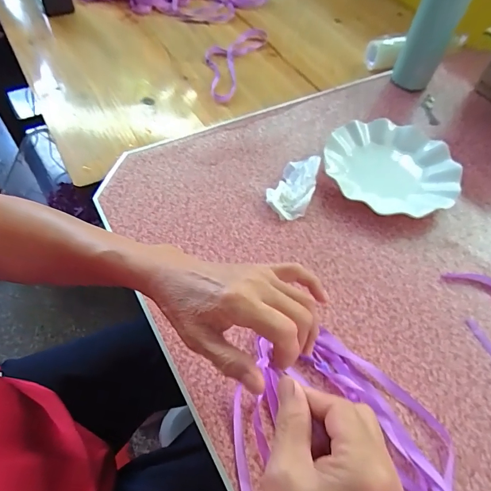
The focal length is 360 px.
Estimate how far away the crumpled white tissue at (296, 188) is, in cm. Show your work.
Opposite edges: (314, 155), (284, 220)
Physical size ≈ 9.6 cm
Size in the image = √((314 - 284)² + (220 - 155)²) = 72 px
Distance = focal length · physical size / size in the image = 360 · 9.6 / 72 = 48.0 cm
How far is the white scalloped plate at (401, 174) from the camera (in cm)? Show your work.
Opposite edges: (329, 136), (456, 201)
Physical size ≈ 20.5 cm
Size in the image = √((456 - 329)² + (201 - 136)²) = 143 px
Distance = focal length · physical size / size in the image = 360 · 20.5 / 143 = 51.6 cm
